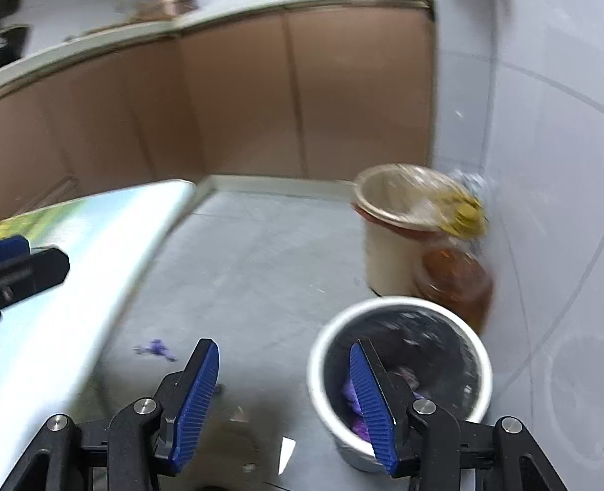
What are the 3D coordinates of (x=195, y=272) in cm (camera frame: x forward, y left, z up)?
(95.3, 34.2, -8.5)

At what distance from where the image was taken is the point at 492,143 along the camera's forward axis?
639 mm

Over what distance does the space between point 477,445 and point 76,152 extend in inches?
39.11

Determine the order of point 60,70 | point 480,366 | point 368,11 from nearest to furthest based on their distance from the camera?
point 480,366
point 60,70
point 368,11

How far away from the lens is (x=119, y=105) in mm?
801

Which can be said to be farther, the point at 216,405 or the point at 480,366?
the point at 216,405

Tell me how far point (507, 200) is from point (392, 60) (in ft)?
1.860

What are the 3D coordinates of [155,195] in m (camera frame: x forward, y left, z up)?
(0.376, 0.193, 0.069)

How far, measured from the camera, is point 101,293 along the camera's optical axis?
0.781 feet

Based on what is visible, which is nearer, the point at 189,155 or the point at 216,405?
the point at 216,405

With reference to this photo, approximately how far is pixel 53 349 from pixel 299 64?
1.014 meters

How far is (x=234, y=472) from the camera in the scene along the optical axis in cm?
47.3

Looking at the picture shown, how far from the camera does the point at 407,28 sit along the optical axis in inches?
28.22

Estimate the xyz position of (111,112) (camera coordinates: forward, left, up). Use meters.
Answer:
(0.779, 0.589, 0.434)

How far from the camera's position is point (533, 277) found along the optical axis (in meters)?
0.351

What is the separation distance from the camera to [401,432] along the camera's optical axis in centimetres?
6.8

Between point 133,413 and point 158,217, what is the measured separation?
295mm

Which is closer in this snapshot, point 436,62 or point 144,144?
point 436,62

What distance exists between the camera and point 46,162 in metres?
0.603

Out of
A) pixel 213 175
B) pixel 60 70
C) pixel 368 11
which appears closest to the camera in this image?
pixel 60 70

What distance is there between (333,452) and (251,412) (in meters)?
0.197

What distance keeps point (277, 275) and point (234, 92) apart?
2.292ft

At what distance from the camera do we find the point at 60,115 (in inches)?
23.91
